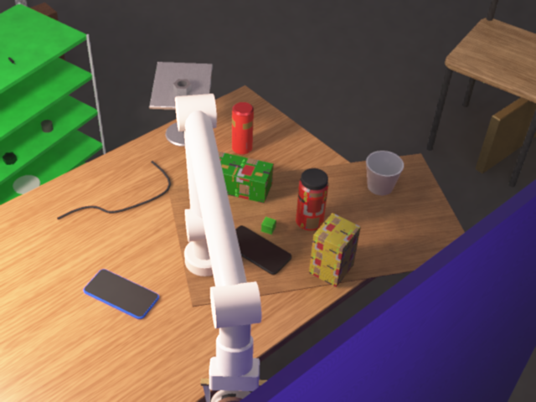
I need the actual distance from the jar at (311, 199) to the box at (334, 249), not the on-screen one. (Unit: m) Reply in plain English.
0.16 m or so.

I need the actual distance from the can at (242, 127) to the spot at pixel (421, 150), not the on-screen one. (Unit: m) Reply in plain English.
1.62 m or so.

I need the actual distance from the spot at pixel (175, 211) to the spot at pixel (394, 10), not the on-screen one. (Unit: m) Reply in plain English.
2.71 m or so.

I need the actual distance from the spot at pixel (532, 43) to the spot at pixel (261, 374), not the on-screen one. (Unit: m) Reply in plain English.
1.75 m or so.

